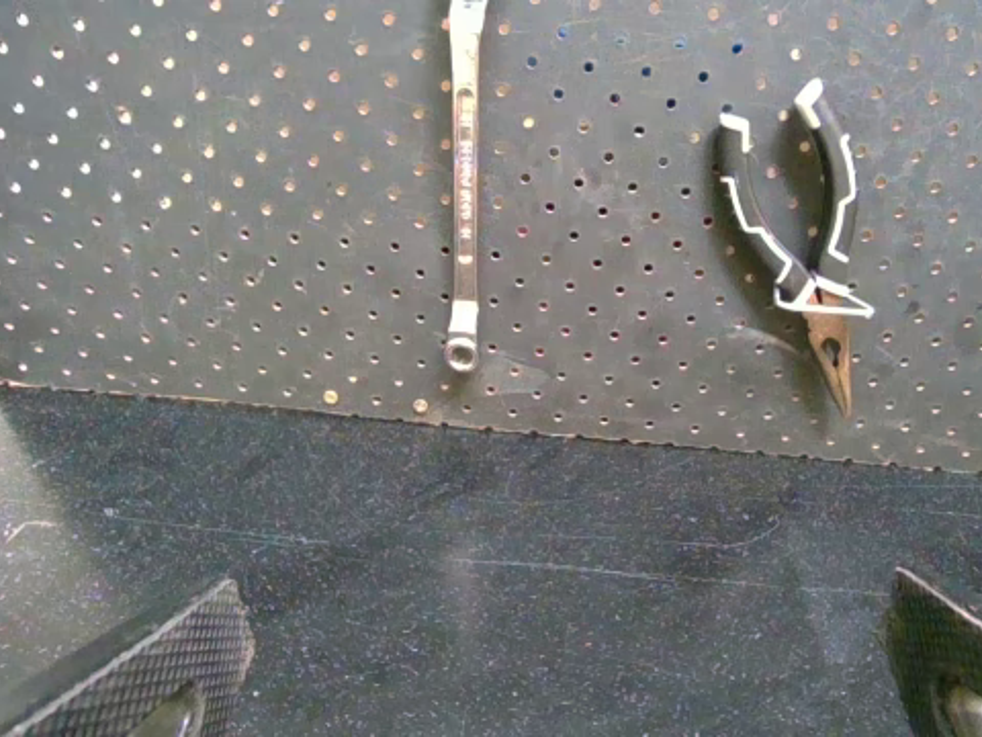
Question: Tool tip moves 100 mm along its heading. Still short of the wrench seen at (463, 185) afterwards? Answer in JSON.
Answer: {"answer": true}

Question: To line the hand up with the wrench seen at (463, 185), how far left or right, and how far up or down? In millimetres, please. Answer in JSON. Count right and up as positive.
Answer: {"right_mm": -58, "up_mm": 12}

